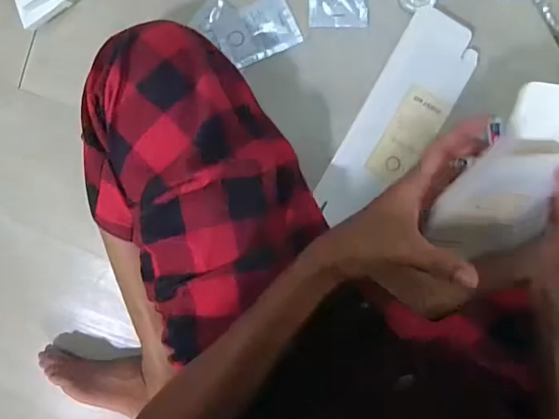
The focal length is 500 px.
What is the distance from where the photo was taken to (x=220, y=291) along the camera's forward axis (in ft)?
1.288

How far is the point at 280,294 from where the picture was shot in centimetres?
34.2

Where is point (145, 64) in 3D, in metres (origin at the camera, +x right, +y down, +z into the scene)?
(-0.114, -0.122, 0.398)

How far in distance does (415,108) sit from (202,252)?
0.822 feet

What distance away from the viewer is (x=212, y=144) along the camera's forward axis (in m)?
0.394

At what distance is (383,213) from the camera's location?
13.20 inches

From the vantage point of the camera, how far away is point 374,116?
1.585 feet

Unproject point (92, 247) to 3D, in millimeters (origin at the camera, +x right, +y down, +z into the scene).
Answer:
(-211, 44, 535)

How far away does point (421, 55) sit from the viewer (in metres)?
0.463

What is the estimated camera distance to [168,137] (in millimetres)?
387

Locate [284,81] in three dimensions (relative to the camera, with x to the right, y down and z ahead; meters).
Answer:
(0.004, -0.130, 0.495)

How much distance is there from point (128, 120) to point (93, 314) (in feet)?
0.866

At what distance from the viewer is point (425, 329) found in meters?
0.419

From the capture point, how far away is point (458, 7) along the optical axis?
17.82 inches
